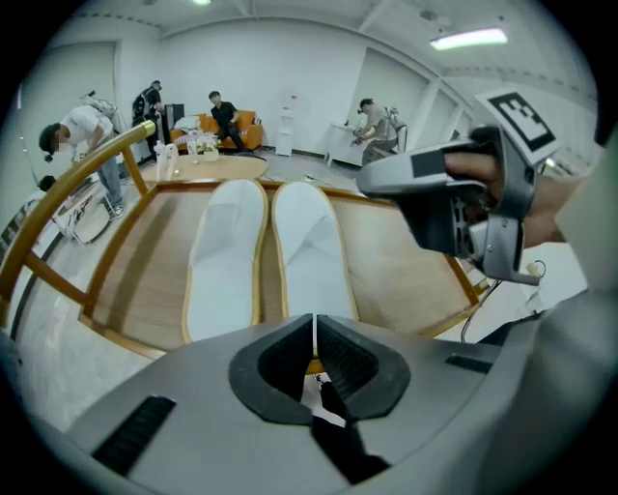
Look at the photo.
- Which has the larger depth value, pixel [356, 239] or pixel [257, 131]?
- Pixel [257, 131].
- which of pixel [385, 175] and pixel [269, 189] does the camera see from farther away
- Pixel [269, 189].
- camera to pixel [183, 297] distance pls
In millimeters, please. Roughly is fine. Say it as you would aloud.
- One hundred thirty-two millimetres.
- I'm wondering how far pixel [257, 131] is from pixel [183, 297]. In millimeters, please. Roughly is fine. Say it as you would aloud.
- Three thousand sixty-two millimetres.
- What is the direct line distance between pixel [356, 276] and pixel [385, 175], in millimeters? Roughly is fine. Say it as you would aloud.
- One hundred thirty-one millimetres.
